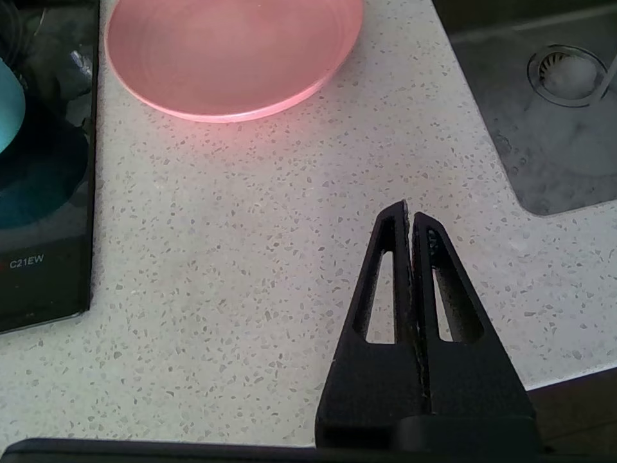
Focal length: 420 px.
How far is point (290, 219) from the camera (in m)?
0.28
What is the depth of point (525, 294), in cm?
25.9
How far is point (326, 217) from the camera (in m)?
0.28
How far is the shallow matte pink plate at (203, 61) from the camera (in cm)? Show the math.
True size ≈ 17.3 cm
Edge pixels: (109, 61), (343, 61)
Apparent size = 343 - 109 = 234 px
Depth = focal length * true size / apparent size = 420 * 17.3 / 234 = 31.1 cm
